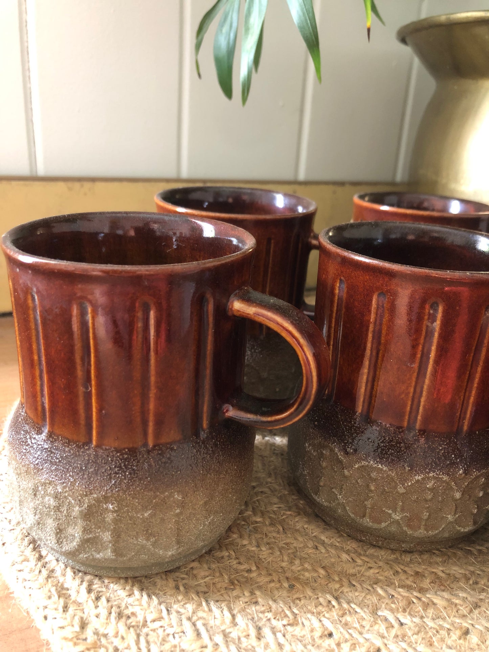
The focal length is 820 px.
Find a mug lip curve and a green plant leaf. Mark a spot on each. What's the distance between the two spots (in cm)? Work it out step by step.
Mug lip curve: at (237, 215), depth ≈ 35.4 cm
Green plant leaf: at (259, 49), depth ≈ 45.6 cm
Difference in the image plane ≈ 10.6 cm
Depth difference = 45.6 - 35.4 = 10.2 cm
Total distance = √(difference in the image plane² + depth difference²) = √(10.6² + 10.2²) = 14.7 cm
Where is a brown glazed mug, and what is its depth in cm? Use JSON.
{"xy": [268, 266], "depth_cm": 37.1}
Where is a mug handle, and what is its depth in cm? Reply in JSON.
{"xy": [301, 346], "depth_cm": 28.4}
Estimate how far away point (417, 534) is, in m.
0.316
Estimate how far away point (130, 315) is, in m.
0.275
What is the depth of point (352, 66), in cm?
56.7
